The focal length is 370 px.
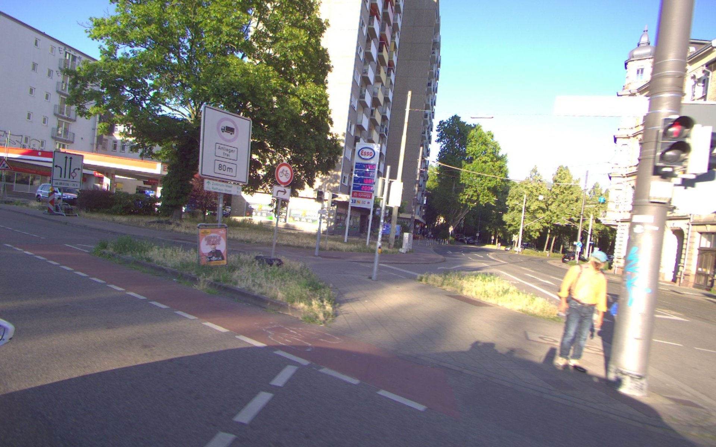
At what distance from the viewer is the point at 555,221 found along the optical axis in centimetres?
7123

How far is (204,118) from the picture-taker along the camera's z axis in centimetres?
838

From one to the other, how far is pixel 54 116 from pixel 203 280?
54.1m

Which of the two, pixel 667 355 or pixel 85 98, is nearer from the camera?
pixel 667 355

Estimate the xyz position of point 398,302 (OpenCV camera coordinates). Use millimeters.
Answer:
(904, 1530, 8517)

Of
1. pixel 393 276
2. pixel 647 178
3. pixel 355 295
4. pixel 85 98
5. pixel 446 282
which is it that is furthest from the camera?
pixel 85 98

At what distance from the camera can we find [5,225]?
1381 centimetres

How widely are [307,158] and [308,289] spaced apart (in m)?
11.4

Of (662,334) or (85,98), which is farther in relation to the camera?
(85,98)

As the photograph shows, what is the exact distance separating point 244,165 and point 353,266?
25.1 ft

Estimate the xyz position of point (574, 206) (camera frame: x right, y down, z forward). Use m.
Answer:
(41.70, -4.95, 71.39)

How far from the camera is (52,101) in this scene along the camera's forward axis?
4542cm

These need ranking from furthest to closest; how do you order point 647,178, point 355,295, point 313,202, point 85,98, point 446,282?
1. point 313,202
2. point 85,98
3. point 446,282
4. point 355,295
5. point 647,178

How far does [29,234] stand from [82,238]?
4.67 ft

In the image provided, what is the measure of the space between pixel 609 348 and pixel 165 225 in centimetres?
2035

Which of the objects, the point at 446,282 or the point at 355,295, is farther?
the point at 446,282

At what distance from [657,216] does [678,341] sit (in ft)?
18.6

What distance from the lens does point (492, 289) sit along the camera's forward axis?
11117 mm

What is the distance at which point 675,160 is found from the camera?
418 cm

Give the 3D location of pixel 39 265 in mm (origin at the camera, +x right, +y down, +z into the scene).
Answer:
(-6573, 625, 7554)

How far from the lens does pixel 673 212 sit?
4721mm

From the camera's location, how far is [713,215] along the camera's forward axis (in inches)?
187

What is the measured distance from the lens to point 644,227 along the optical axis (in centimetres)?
453
